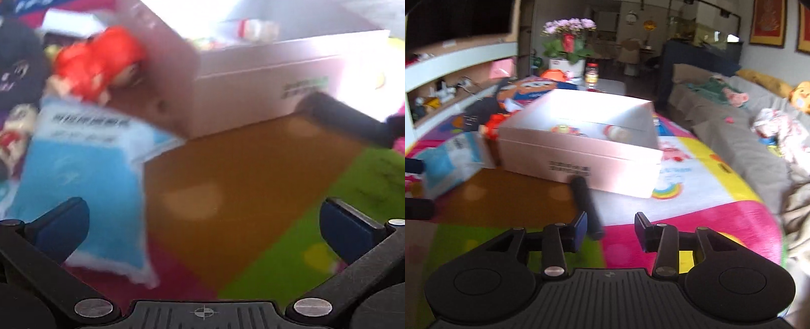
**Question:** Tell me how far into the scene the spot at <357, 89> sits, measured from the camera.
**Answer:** about 32.8 cm

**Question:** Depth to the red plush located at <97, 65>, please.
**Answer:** about 25.6 cm

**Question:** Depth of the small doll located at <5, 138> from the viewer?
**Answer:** about 20.9 cm

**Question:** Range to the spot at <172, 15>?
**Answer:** about 39.0 cm

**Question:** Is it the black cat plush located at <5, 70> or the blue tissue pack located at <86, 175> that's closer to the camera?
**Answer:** the blue tissue pack

